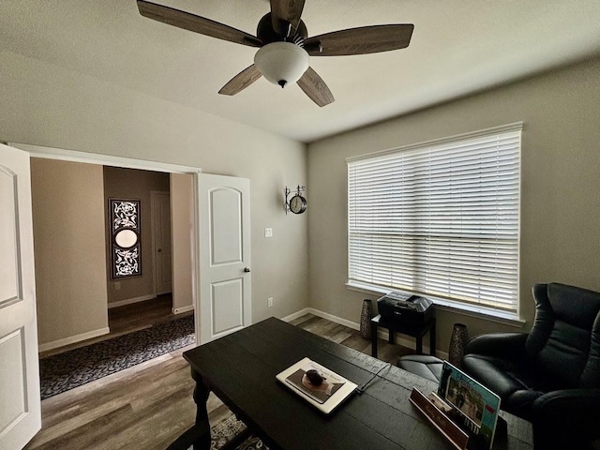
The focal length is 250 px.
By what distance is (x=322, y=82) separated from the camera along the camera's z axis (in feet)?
5.31

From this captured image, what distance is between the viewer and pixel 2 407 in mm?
1512

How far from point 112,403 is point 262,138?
122 inches

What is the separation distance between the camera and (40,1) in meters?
1.34

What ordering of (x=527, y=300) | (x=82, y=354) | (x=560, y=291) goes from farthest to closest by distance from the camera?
(x=82, y=354) → (x=527, y=300) → (x=560, y=291)

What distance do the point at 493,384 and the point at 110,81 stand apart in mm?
3713

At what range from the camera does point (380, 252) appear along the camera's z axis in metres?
3.18

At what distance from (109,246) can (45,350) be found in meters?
1.85

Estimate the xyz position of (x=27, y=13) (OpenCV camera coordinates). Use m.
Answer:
(-1.57, -1.22, 1.42)

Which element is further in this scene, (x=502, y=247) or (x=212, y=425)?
(x=502, y=247)

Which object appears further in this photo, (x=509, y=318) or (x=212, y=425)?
(x=509, y=318)

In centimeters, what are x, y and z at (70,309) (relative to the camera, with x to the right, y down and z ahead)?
(-284, 105, 307)

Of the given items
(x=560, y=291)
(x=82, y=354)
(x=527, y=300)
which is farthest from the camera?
(x=82, y=354)

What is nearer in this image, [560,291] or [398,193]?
[560,291]

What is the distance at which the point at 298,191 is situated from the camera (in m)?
3.70

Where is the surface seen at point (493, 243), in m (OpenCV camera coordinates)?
(1.83, 0.17, 2.34)

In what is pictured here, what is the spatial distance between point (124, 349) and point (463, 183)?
164 inches

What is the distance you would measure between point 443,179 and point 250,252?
2.37 metres

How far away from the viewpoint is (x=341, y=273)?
11.7ft

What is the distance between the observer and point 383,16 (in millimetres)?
1478

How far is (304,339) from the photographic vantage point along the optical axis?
5.53ft

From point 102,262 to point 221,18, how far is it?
3.34 meters

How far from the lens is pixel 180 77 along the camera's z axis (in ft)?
6.82
